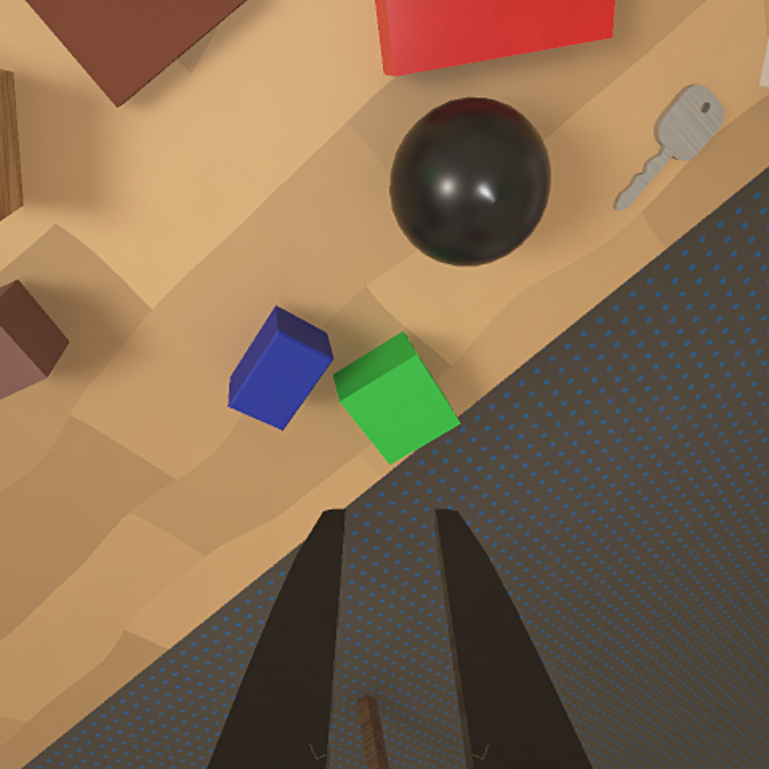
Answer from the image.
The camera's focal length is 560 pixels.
### whats the distance to the block at (394,399) from the gripper fingers
In cm, please.
approximately 9.4 centimeters

### from the fingertips, is the key at (676,136) under 10 centimeters away
(yes/no)
no

### How far do I need to slide sideways to line up with the block at (483,29), in cm?
3.2 centimeters right

### how far left right up down to get on the block at (279,369)
In cm, please.
4.3 centimeters left and 0.9 centimeters up

### What horizontal-and-vertical displacement aligns the gripper with the ball at (470,181), in cm?
2.5 centimeters right and 8.3 centimeters up

